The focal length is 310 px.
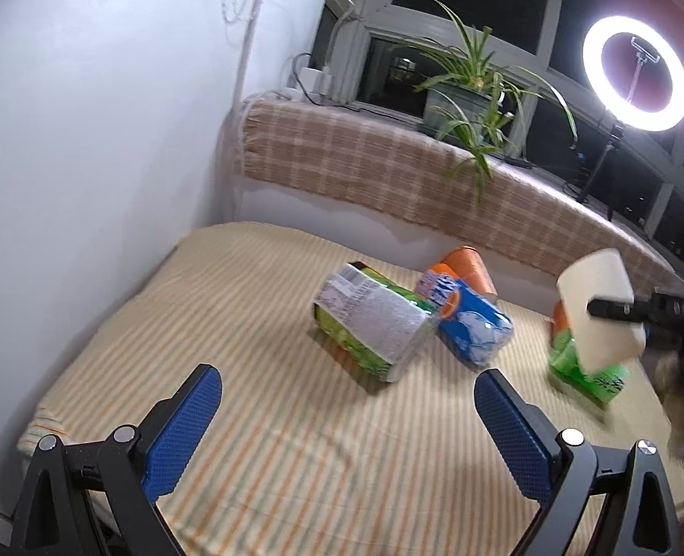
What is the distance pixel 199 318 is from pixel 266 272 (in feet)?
0.385

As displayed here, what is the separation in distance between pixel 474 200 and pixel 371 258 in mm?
189

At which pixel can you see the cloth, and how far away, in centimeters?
(293, 468), 19.6 centimeters

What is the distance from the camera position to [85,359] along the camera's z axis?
0.682 ft

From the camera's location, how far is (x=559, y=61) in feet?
2.536

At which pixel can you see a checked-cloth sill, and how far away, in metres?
(395, 169), 0.451 metres

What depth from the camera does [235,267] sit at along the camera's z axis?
379 mm

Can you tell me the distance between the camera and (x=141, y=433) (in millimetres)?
64

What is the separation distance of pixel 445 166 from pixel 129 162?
0.428 meters

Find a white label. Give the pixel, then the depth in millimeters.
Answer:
[369, 321], 260 millimeters

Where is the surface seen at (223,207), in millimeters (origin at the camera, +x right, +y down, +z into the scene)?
(-219, -130, 538)

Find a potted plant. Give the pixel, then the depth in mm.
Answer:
(466, 98), 464 mm

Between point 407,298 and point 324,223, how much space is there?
0.291m

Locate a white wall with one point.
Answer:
(90,139)

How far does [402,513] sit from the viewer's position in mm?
179

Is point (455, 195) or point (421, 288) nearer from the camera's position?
point (421, 288)

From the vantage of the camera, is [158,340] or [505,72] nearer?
[158,340]

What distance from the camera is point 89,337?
0.284m

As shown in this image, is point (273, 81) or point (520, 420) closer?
point (520, 420)

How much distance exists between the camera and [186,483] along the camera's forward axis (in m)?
0.162

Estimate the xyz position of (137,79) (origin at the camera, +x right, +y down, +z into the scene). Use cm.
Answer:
(-22.3, -21.7, 23.5)

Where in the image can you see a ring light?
[636, 73]

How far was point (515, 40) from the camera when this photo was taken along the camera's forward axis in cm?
79.4
